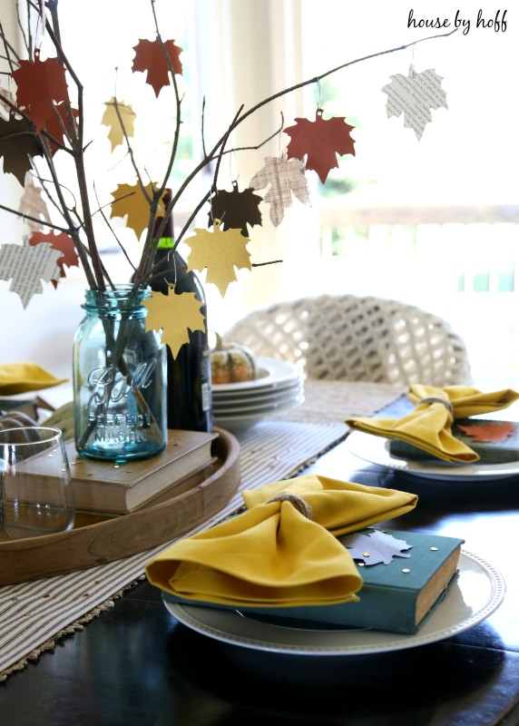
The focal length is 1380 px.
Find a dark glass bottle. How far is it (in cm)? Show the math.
Location: (190, 354)
Endpoints: (166, 194), (195, 430)
Size in the image = sqrt((195 - 166)**2 + (430 - 194)**2) = 238 px
Physical size ~ 27.9 cm
Depth = focal length * physical size / size in the image = 1380 * 27.9 / 238 = 161.8 cm
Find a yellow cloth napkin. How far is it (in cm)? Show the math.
Location: (279, 546)
Endpoints: (159, 586), (416, 499)
Size in the image = sqrt((416 - 159)**2 + (586 - 499)**2) = 271 px
Physical size ~ 21.7 cm
Depth = focal length * physical size / size in the image = 1380 * 21.7 / 271 = 110.5 cm
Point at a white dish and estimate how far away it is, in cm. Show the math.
Location: (307, 641)
Endpoints: (184, 624), (500, 603)
Size in the image = sqrt((500 - 184)**2 + (624 - 603)**2) = 317 px
Physical size ~ 24.9 cm
Depth = focal length * physical size / size in the image = 1380 * 24.9 / 317 = 108.4 cm
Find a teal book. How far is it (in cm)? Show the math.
Location: (383, 583)
Endpoints: (168, 600), (456, 562)
Size in the image = sqrt((456 - 168)**2 + (600 - 562)**2) = 290 px
Physical size ~ 22.9 cm
Depth = focal length * physical size / size in the image = 1380 * 22.9 / 290 = 109.0 cm
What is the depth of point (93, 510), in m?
1.349
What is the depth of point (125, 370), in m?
1.377
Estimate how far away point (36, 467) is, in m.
1.242
